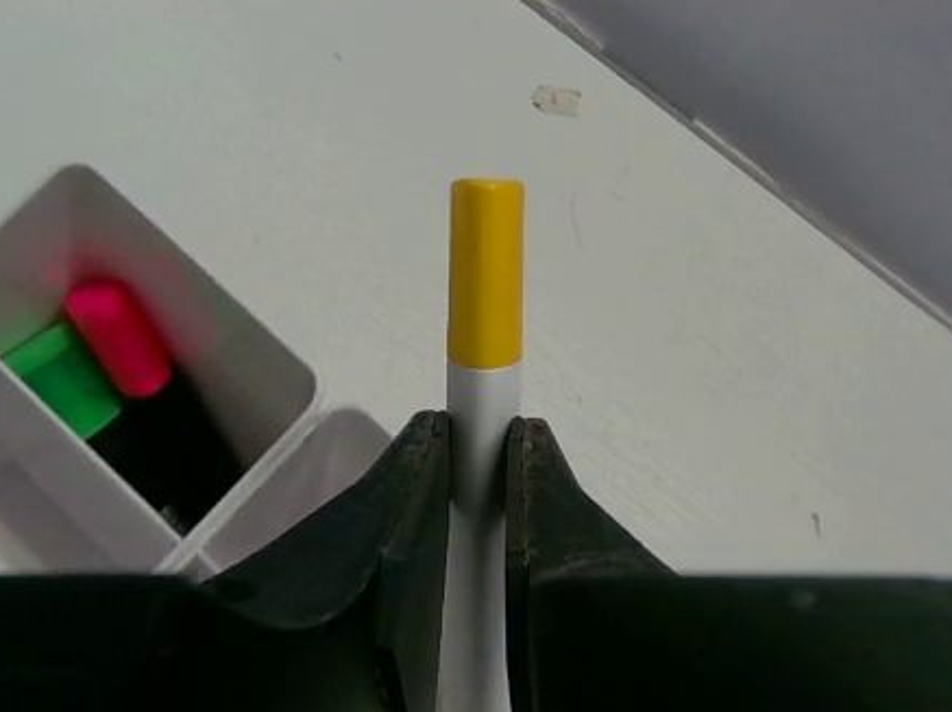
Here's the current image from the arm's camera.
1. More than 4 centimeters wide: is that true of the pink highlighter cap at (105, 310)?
Nope
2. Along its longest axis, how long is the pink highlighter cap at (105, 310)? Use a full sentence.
Measured along its longest side, the pink highlighter cap at (105, 310) is about 3.9 centimeters.
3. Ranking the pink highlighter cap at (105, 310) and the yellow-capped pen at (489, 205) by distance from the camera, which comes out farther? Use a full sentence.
Of the pink highlighter cap at (105, 310) and the yellow-capped pen at (489, 205), the more distant from the viewpoint is the pink highlighter cap.
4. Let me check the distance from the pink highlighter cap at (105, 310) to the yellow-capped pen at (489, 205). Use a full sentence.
The yellow-capped pen at (489, 205) lies at a distance from the pink highlighter cap at (105, 310) of about 16.6 centimeters.
